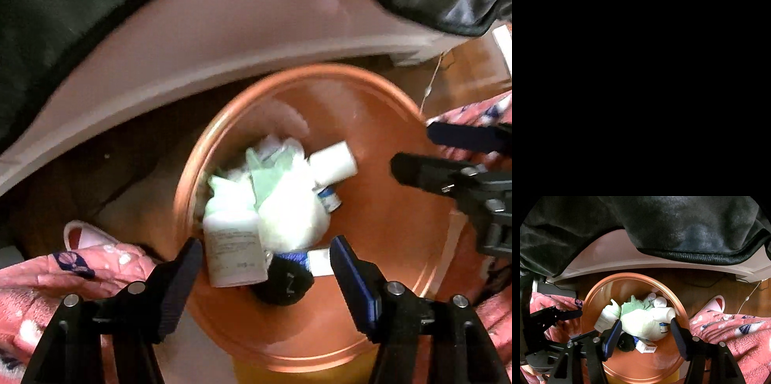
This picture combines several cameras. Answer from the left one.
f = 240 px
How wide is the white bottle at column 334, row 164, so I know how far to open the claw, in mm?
52 mm
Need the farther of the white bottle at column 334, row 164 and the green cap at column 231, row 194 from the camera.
the white bottle
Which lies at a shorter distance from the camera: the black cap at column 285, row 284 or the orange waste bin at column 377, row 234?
the black cap
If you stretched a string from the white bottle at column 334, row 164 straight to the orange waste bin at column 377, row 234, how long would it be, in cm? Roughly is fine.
10 cm
